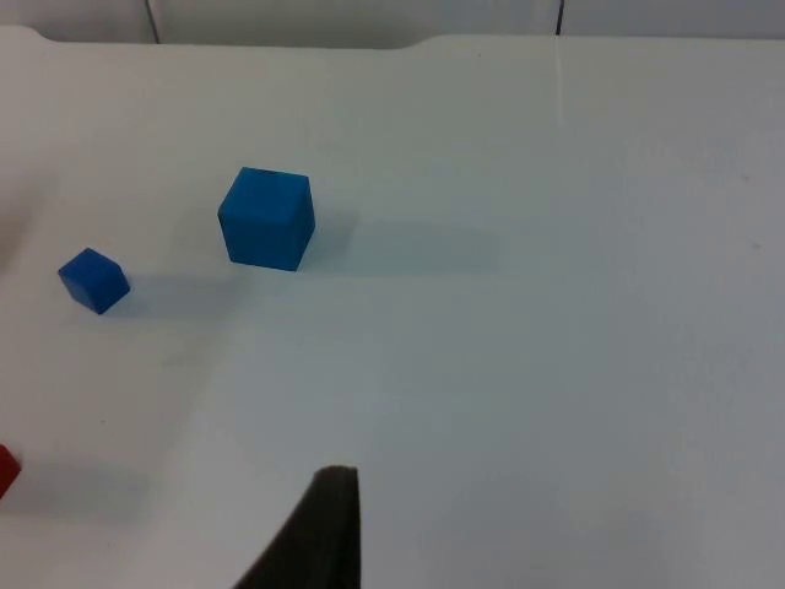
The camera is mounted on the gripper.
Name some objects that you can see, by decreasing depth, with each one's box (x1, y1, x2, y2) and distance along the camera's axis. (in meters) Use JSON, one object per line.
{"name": "small blue cube", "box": [218, 167, 315, 271], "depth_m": 0.497}
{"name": "small blue cube", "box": [59, 248, 130, 314], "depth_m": 0.496}

